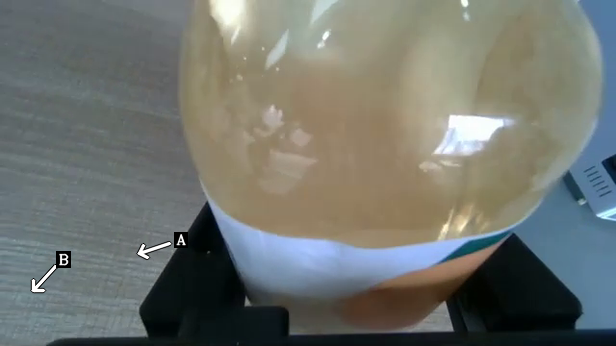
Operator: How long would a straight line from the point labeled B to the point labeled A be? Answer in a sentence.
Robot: The straight-line distance between the point labeled B and the point labeled A is 1.8 in.
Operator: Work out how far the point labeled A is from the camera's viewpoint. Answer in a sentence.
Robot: Seen from the camera, the point labeled A lies at a depth of 6.5 in.
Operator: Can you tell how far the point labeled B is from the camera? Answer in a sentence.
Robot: In camera coordinates, the point labeled B has a depth of 5.6 in.
